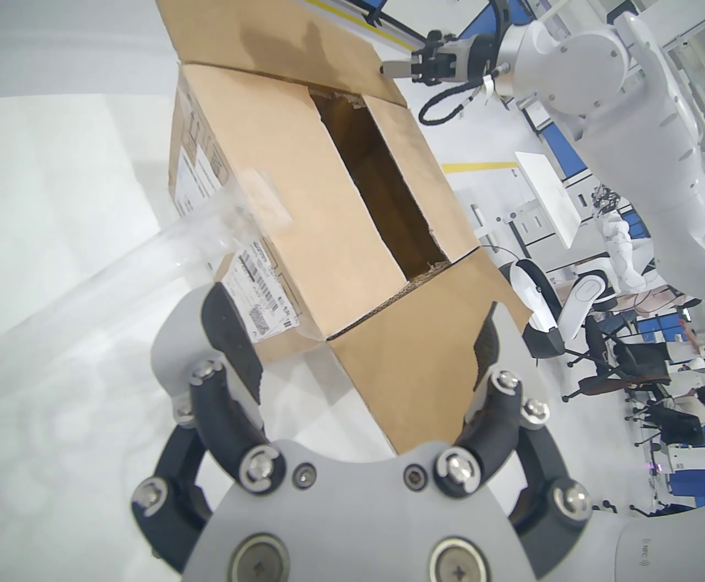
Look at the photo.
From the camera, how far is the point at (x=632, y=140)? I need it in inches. about 9.8 in
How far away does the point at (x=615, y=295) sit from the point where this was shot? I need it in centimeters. about 151.5 cm
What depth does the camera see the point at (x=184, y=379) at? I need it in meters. about 0.085 m
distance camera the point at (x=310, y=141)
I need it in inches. about 9.4 in
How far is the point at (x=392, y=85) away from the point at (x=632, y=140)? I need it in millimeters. about 289 mm
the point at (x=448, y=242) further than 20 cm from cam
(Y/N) Y
